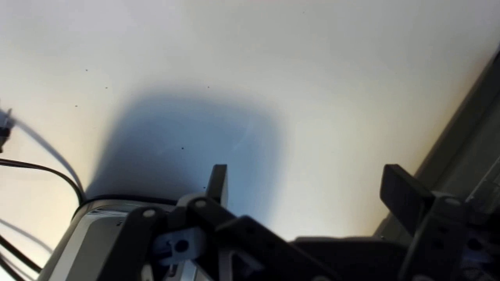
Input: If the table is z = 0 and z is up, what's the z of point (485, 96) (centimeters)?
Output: 2.8 cm
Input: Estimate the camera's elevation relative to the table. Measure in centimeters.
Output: 34.2 cm
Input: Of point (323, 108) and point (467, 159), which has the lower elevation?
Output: Point (323, 108)
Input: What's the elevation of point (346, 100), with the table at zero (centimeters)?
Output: 0.0 cm
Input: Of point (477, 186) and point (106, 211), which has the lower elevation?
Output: Point (106, 211)
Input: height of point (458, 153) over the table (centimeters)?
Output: 4.5 cm
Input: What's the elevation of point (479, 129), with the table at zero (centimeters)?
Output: 4.9 cm
